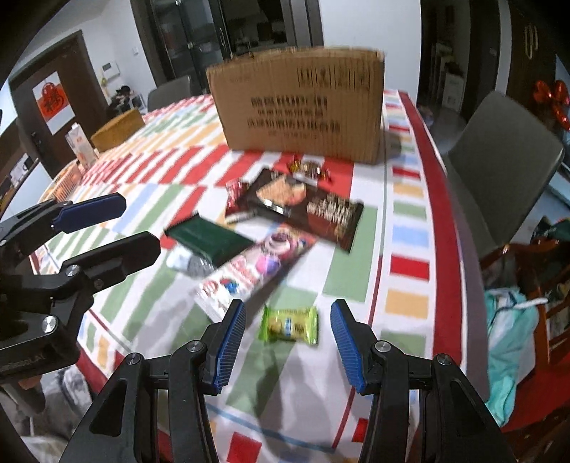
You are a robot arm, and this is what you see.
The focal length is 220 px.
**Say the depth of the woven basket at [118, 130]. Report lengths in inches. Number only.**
21.3

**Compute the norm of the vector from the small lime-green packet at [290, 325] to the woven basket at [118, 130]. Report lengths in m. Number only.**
0.880

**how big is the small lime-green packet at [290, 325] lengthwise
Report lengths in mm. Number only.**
43

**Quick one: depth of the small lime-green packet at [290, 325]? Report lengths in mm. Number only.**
155

